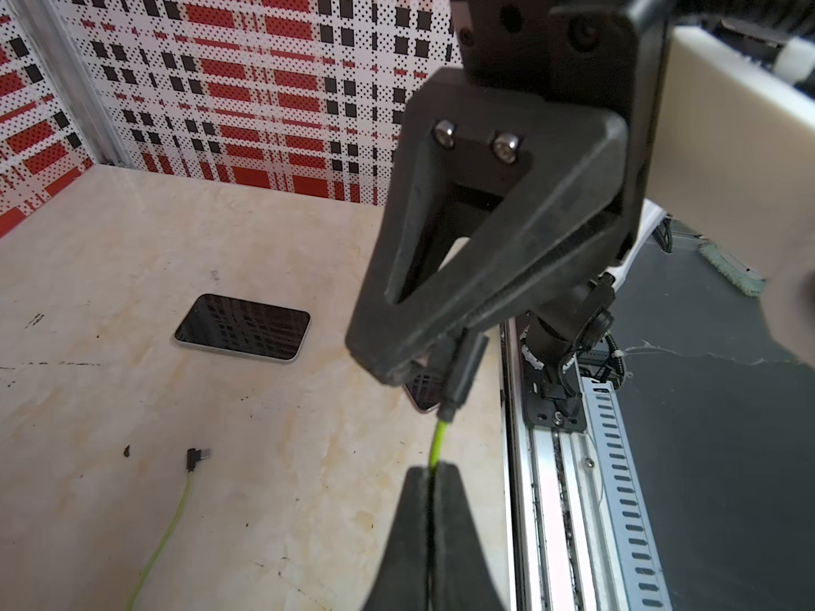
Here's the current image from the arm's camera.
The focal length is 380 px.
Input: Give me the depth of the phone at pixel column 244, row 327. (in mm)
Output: ~465 millimetres
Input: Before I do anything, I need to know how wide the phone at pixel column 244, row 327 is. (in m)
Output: ~0.069 metres
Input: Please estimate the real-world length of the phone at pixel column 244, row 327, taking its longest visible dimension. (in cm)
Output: ~14.9 centimetres
